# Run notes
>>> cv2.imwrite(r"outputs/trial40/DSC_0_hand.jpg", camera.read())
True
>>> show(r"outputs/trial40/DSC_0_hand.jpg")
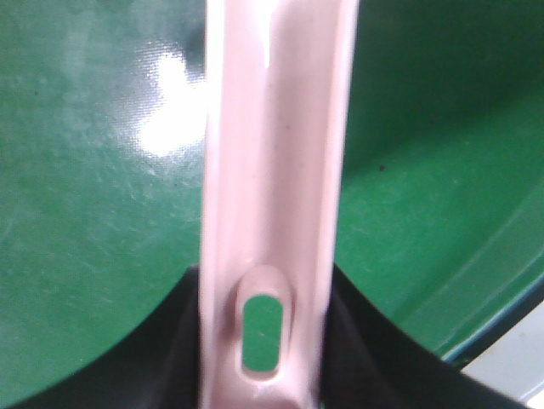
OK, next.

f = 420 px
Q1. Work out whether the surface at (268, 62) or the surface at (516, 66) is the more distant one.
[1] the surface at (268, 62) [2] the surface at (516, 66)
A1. 2

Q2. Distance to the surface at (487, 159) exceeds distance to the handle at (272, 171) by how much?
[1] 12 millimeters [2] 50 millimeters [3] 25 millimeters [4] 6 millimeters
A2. 2

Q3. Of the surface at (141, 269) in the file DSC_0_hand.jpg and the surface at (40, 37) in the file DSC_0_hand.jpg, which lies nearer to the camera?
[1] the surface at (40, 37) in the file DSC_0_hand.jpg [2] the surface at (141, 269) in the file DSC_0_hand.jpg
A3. 1

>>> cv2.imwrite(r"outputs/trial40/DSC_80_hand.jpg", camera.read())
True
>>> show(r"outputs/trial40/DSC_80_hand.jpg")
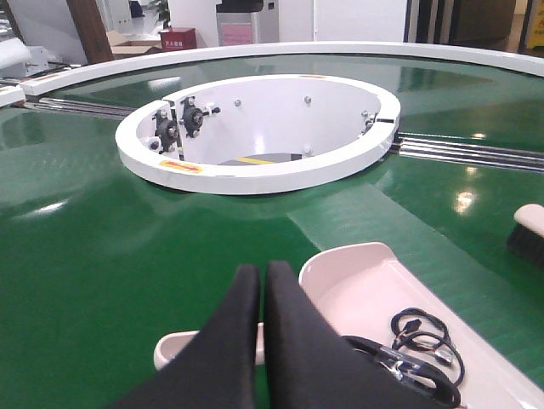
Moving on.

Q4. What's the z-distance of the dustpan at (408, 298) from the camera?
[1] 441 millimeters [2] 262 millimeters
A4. 1

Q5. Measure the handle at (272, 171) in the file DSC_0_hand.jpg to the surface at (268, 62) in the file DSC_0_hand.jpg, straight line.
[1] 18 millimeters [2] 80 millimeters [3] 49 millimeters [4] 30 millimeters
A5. 4

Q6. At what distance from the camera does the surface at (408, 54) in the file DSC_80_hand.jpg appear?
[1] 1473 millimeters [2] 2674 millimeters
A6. 1

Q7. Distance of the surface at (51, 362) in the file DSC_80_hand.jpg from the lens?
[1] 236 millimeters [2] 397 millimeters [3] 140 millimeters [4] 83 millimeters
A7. 2

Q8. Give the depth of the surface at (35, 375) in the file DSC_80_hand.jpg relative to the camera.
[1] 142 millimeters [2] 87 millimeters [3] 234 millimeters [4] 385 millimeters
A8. 4

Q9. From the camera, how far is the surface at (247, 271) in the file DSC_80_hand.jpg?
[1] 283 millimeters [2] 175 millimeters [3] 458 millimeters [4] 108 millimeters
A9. 4

